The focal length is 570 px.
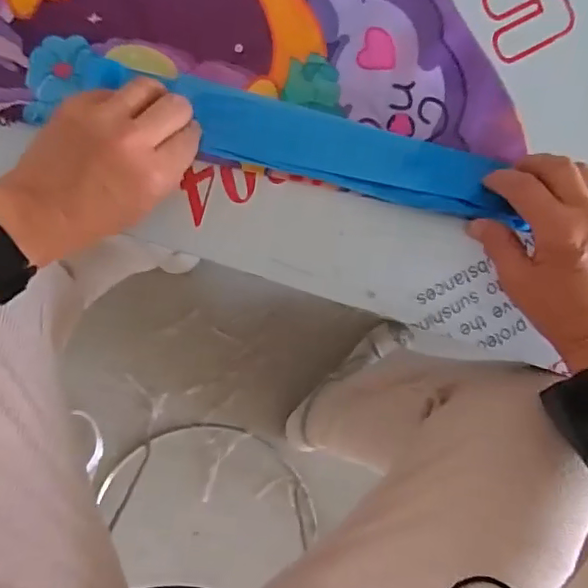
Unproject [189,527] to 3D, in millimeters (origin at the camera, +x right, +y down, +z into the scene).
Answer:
(-164, 367, 897)

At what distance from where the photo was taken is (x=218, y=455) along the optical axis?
0.87 metres

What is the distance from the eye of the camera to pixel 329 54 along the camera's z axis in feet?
1.40

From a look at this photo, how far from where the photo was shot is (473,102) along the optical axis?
0.43m

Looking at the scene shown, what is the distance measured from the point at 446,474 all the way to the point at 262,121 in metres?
0.30

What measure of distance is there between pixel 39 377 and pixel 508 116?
39.9 centimetres

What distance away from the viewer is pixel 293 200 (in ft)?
1.41

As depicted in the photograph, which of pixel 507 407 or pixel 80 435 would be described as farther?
pixel 80 435

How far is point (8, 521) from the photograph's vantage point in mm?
375

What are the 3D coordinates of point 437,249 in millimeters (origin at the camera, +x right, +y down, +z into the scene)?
(110, -34, 437)

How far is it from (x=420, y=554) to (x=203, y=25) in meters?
0.41

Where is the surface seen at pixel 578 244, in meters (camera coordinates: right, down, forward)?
(0.180, -0.031, 0.362)

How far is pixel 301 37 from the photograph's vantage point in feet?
1.39

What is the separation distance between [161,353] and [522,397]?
567 millimetres

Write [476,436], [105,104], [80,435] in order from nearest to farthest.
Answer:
[105,104]
[476,436]
[80,435]

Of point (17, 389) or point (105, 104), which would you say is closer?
point (105, 104)

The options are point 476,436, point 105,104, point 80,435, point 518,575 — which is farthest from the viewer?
point 80,435

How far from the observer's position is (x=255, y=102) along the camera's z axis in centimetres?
42.1

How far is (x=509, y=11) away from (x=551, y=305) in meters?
0.23

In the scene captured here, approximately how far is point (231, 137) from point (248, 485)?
2.040ft

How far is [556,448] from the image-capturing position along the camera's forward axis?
412 mm

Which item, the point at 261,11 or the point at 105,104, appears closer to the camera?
the point at 105,104

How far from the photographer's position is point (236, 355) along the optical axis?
0.88 meters
